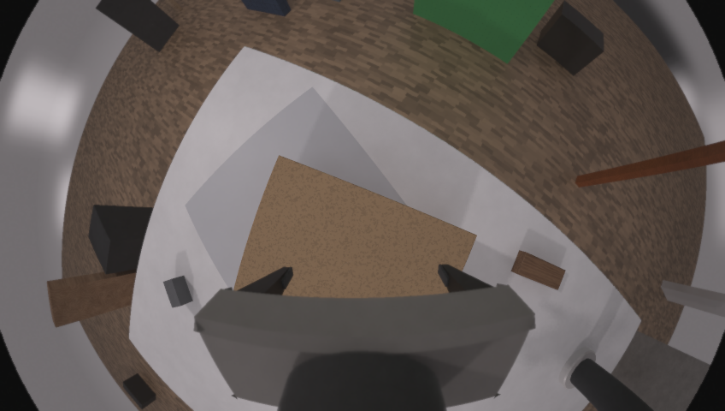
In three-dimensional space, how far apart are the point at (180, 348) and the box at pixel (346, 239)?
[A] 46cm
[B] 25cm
A
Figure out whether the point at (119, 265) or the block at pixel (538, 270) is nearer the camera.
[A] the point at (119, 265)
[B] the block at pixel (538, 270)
B
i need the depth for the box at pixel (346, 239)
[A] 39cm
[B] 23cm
B
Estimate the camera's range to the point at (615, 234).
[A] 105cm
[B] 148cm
A
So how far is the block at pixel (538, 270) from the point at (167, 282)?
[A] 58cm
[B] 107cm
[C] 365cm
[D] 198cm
A
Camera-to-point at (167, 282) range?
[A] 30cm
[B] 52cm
A
